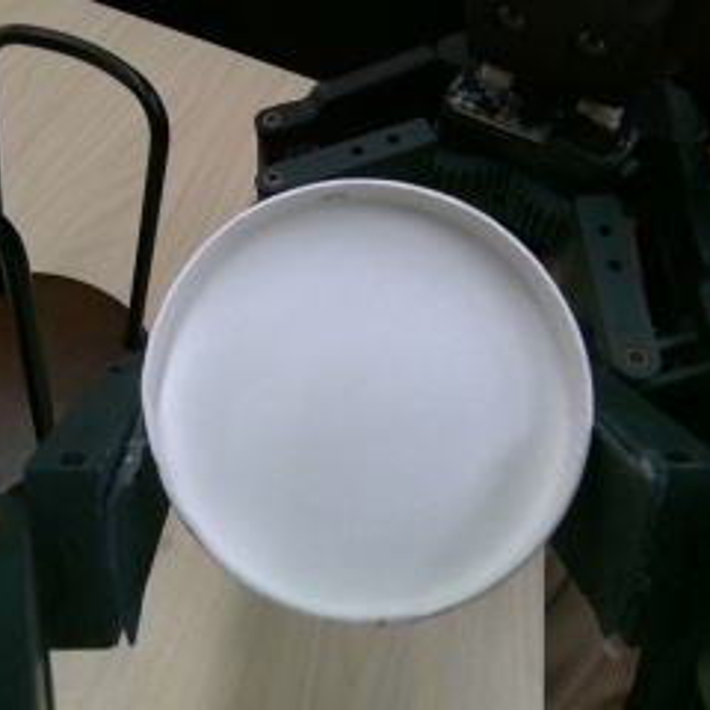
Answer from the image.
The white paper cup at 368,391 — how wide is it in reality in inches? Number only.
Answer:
2.1
